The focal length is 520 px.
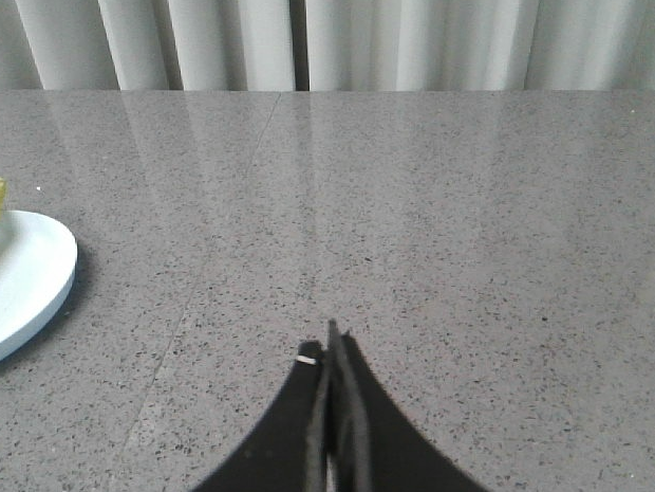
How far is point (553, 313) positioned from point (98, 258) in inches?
13.01

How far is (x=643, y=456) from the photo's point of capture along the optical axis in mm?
260

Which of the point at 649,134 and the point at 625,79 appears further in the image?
the point at 625,79

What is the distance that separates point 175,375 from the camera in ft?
1.009

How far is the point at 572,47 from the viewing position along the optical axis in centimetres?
65.7

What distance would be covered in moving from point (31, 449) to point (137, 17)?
571mm

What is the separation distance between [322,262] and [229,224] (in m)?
0.095

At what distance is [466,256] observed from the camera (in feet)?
1.290

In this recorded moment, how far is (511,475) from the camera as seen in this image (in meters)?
0.254

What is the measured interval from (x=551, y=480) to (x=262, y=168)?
36.8 centimetres

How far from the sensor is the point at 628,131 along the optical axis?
1.842ft

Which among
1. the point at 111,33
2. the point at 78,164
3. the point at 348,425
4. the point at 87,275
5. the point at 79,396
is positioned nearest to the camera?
the point at 348,425

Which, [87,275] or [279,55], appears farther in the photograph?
[279,55]

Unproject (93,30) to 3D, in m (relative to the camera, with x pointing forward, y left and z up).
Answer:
(0.687, 0.310, 0.286)

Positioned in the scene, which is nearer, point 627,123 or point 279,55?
point 627,123

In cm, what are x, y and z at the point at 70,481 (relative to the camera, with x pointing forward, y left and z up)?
(25.6, 12.5, -11.4)

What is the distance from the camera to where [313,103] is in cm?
66.0

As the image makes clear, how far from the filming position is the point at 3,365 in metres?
0.317

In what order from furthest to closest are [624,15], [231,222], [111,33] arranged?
[111,33] > [624,15] > [231,222]

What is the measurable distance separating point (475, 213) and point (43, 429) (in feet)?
1.128

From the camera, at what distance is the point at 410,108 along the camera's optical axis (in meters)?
0.635

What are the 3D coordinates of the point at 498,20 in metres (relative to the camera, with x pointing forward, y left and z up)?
(0.637, -0.208, 0.274)

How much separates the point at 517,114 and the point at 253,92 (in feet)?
1.100
